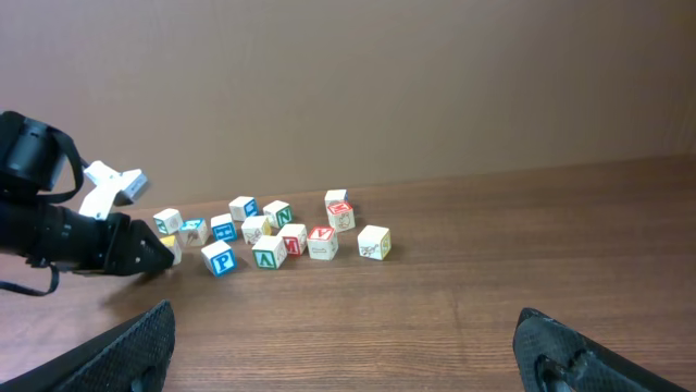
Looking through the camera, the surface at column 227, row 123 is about 59.8 centimetres away.
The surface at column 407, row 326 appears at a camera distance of 32.9 centimetres.
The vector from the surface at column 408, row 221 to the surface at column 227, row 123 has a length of 34.4 centimetres.
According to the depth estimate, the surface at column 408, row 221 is 49.9 centimetres from the camera.
